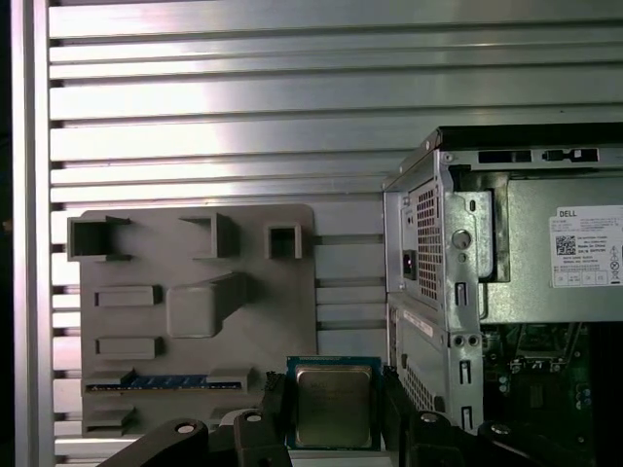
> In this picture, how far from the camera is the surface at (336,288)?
14.1 inches
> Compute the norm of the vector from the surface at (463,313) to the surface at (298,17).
12.5 inches
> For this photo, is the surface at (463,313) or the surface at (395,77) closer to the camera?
the surface at (463,313)
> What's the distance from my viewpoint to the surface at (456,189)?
7.5 inches
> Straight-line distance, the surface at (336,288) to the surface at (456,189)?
7.5 inches
